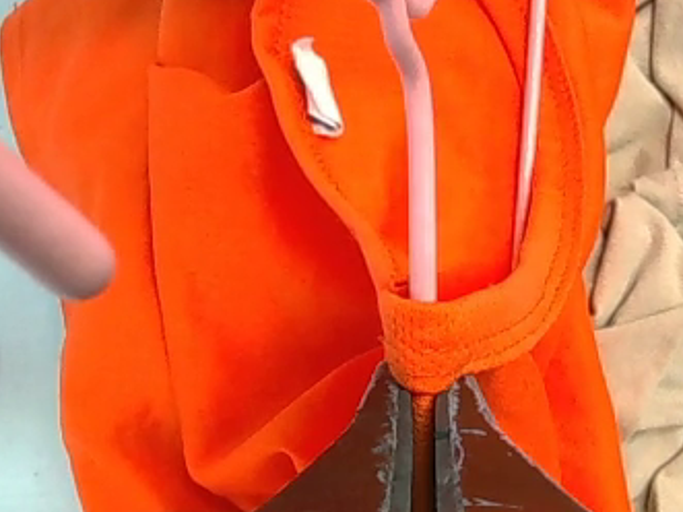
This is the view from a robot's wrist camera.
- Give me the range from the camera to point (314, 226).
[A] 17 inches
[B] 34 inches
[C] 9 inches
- [C] 9 inches
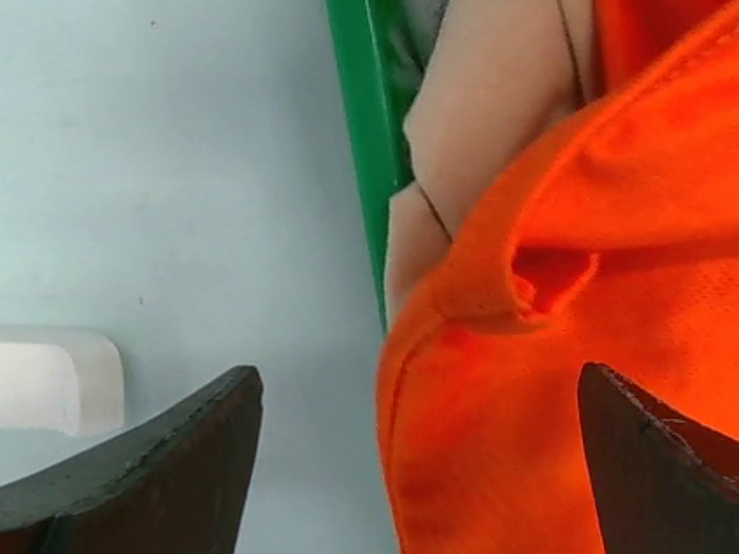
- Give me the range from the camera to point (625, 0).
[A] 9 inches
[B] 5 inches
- [B] 5 inches
